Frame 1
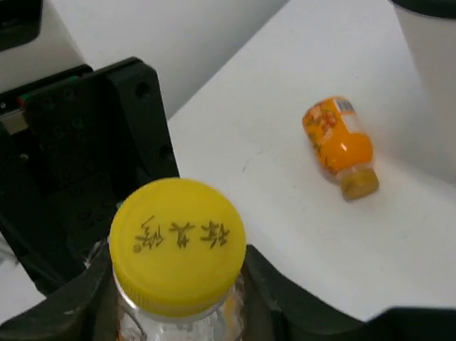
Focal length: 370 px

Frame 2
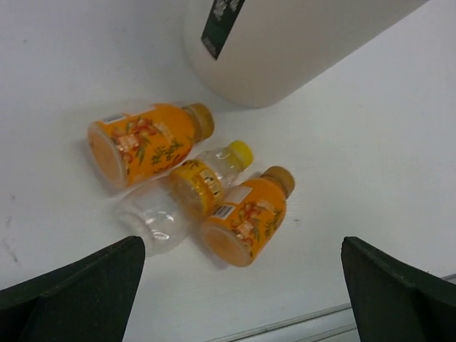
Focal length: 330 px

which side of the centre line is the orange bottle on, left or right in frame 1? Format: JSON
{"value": "right"}

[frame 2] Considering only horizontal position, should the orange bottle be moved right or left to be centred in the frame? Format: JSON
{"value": "right"}

